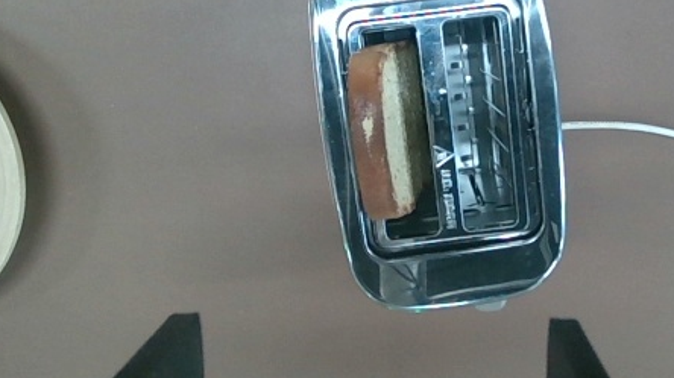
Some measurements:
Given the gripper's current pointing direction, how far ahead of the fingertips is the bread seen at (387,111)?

7.0 in

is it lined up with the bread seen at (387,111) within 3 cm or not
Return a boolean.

false

